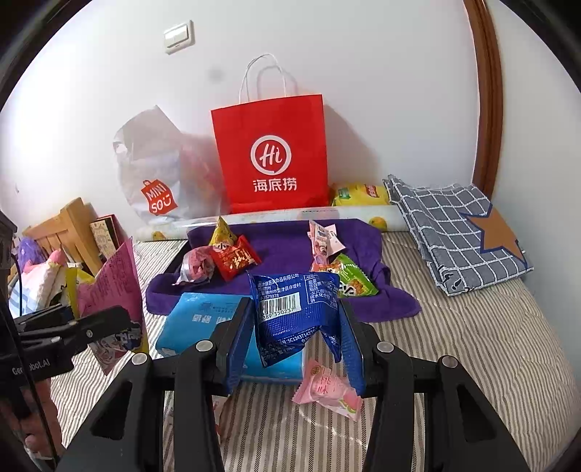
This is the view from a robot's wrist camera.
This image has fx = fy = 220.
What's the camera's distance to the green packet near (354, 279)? 25 cm
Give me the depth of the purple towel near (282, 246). 41 cm
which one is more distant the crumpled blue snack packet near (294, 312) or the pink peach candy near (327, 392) the pink peach candy
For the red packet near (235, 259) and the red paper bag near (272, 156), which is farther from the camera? the red paper bag
